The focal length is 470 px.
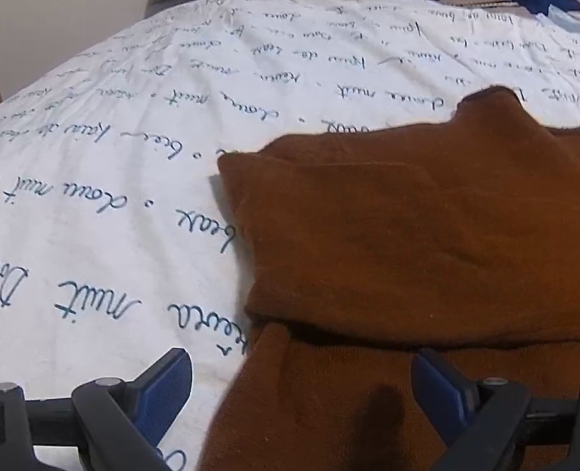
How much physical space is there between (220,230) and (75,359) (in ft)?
0.341

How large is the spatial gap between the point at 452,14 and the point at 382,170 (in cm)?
43.0

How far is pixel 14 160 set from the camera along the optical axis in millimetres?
293

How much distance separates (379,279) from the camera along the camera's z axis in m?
0.207

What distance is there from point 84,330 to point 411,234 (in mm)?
164

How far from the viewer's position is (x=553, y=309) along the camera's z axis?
0.191 meters

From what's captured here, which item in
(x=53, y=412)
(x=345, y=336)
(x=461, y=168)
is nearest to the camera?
(x=53, y=412)

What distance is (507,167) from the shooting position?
0.958 ft

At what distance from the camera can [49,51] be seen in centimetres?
99.8

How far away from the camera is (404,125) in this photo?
0.333 metres

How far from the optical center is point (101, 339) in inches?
7.63

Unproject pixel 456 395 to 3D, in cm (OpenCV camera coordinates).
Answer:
(3.9, 3.8, 10.2)

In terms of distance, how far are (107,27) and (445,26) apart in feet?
2.813

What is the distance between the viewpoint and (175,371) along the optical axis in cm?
12.5

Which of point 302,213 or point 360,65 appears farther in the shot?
point 360,65

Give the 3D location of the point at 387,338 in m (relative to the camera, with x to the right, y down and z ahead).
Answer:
(0.040, 0.042, 0.187)

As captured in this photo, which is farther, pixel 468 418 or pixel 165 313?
pixel 165 313

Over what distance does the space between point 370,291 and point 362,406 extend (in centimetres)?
5.3

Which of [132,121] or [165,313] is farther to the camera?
[132,121]

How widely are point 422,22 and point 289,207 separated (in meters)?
0.422

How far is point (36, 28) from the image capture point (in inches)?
37.36

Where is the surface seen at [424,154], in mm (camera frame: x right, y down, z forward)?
(88, -53, 298)

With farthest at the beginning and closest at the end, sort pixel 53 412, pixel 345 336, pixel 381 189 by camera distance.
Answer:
pixel 381 189, pixel 345 336, pixel 53 412
